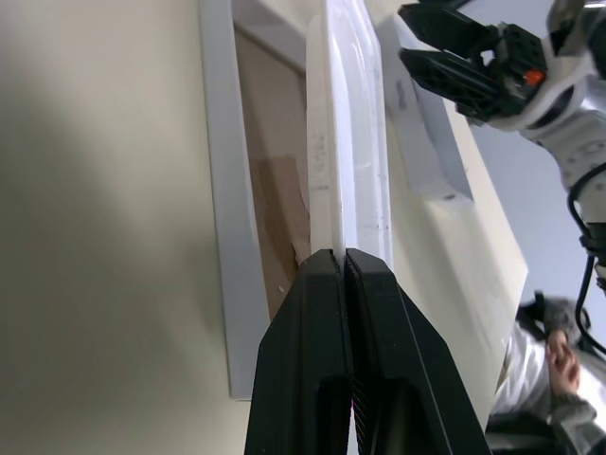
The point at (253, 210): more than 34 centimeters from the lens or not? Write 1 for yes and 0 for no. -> 0
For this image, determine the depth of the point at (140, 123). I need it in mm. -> 143 millimeters
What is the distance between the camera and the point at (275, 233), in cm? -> 17.9 centimeters
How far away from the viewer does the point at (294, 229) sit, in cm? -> 19.2 centimeters
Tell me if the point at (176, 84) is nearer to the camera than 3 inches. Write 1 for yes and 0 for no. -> 0
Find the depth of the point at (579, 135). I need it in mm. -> 274 millimeters
